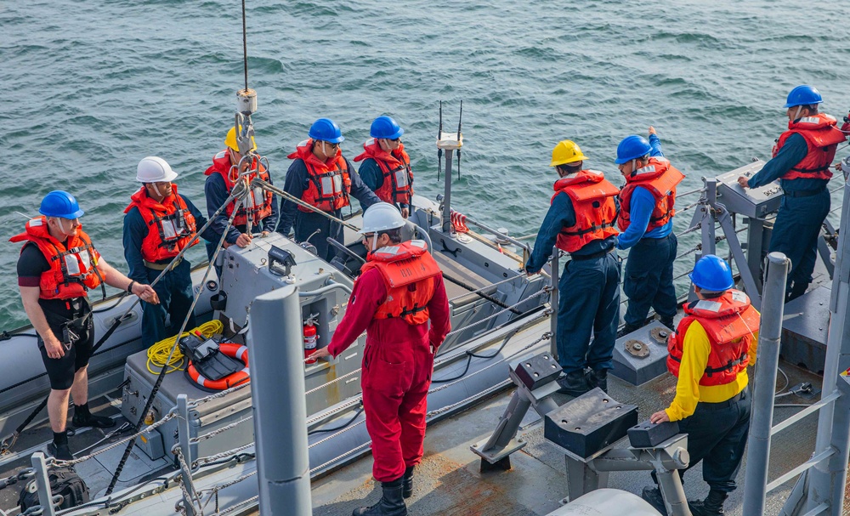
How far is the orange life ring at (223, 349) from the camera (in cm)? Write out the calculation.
Opposite edges: (184, 369), (249, 369)
True size ≈ 38.8 cm
Size in the image = 249 − 184 = 65 px
Focal length ≈ 910 px
Depth = focal length × true size ÷ size in the image = 910 × 38.8 ÷ 65 = 543.2 cm
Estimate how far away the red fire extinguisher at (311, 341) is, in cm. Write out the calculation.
Opposite edges: (309, 318), (311, 363)
True size ≈ 27.8 cm
Size in the image = √((311 − 309)² + (363 − 318)²) = 45 px
Depth = focal length × true size ÷ size in the image = 910 × 27.8 ÷ 45 = 562.2 cm
